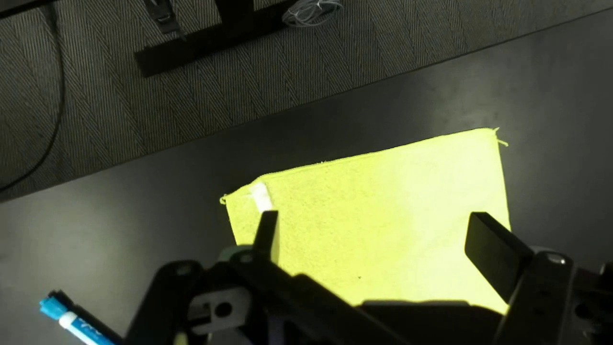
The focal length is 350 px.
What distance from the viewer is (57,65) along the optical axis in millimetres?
1063

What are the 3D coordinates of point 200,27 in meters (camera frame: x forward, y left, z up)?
(1.082, 0.332, 0.454)

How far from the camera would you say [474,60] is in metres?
0.446

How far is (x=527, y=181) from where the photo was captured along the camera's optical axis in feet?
1.574

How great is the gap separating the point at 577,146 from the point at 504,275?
1.523 ft

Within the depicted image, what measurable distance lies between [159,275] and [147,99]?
1.127m

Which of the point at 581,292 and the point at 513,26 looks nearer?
the point at 581,292

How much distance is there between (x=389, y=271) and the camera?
1.556 ft

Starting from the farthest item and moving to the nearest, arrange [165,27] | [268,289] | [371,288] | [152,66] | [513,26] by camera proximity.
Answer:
1. [513,26]
2. [152,66]
3. [371,288]
4. [165,27]
5. [268,289]

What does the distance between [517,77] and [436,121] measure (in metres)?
0.122

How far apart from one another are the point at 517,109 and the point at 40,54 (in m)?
1.258

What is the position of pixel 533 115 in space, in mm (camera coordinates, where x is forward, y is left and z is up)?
(467, -299, 78)

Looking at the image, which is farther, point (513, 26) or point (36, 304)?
point (513, 26)

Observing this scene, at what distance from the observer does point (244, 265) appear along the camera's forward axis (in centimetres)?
11.1

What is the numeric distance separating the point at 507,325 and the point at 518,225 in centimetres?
48.2

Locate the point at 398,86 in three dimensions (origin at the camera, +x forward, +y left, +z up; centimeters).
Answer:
(43.9, -11.3, 11.0)

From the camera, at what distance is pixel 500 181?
0.473 meters

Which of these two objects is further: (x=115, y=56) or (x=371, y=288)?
(x=115, y=56)

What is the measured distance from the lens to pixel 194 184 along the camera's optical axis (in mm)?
427

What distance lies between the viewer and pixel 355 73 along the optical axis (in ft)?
3.775

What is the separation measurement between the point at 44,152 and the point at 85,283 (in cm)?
88.8

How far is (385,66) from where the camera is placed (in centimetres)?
115.8

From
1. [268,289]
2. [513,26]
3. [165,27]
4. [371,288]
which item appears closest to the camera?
[268,289]
